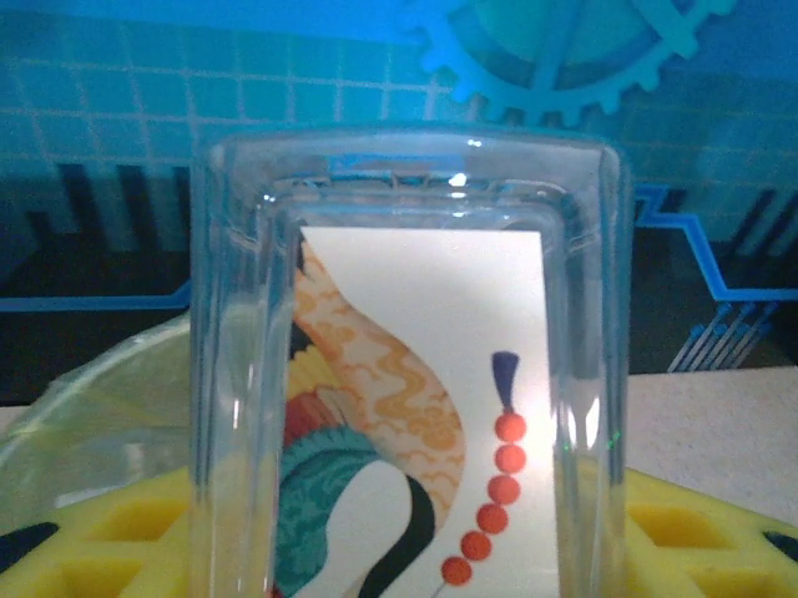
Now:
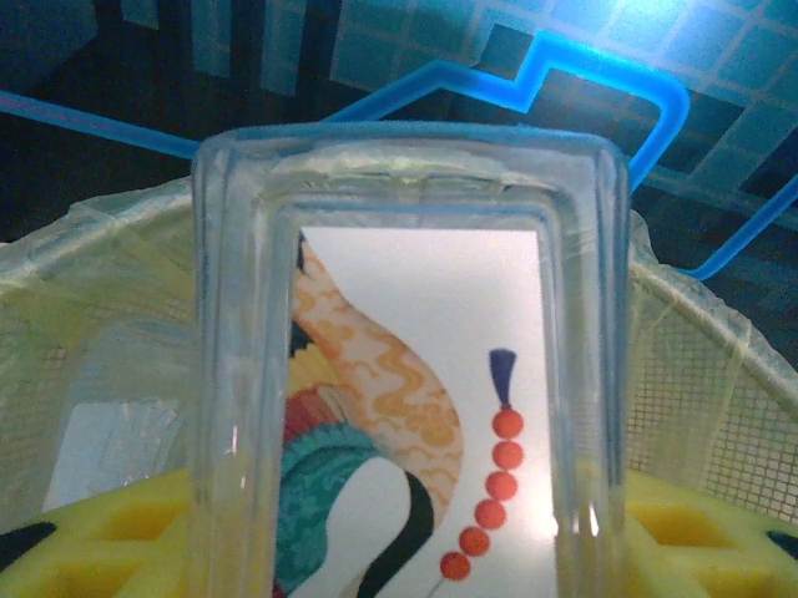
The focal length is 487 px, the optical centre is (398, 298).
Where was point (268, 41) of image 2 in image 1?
[158, 221]
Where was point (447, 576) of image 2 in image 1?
moved
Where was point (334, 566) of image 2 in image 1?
moved
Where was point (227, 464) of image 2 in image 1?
moved
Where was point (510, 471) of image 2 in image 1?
moved
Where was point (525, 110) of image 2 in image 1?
hidden
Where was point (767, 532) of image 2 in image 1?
on the gripper
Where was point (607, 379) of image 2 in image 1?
moved
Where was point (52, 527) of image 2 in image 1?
on the gripper
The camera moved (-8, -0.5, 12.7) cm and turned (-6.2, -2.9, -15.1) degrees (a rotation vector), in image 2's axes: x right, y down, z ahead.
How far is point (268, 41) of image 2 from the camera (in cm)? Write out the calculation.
Match in image 1: (158, 221)
Lens distortion: small
With the camera's turn undone = (158, 221) rotated by (6.2, 2.9, 15.1) degrees = (216, 111)
Disparity in y = 111 - 41 = 70 px
Pixels from centre = 111 - 298 = -187 px
Depth = (focal length * move down - pixels from centre * move ahead) / disparity = (487 * (-0.5) - (-187) * 12.7) / 70 = (-243.5 - (-2374.9)) / 70 = 2131.4 / 70 = 30.4 cm
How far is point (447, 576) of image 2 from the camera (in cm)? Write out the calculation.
Match in image 1: it moved, so can't triangulate
Depth by eye: about 6.1 cm
